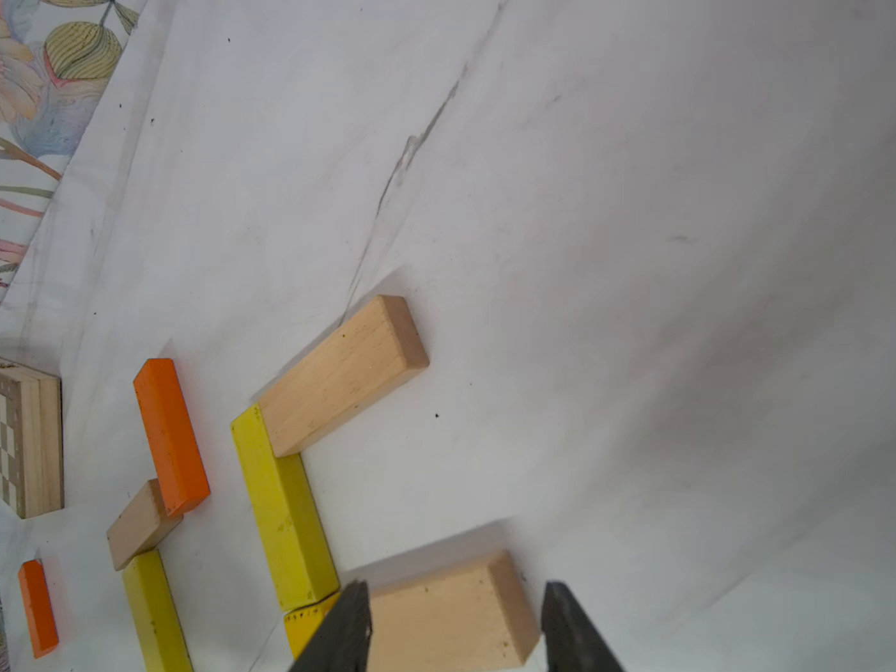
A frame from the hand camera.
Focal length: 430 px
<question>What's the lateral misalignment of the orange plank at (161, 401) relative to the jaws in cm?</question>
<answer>Left: 17.8 cm.</answer>
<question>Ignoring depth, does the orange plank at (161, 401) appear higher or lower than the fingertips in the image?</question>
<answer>Higher.</answer>
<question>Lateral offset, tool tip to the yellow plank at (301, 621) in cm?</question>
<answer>Left: 6.6 cm.</answer>
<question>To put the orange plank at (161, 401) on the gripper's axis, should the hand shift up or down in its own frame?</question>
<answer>Down.</answer>
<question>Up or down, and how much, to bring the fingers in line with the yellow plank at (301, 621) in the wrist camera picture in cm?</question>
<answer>Down: 8.8 cm.</answer>
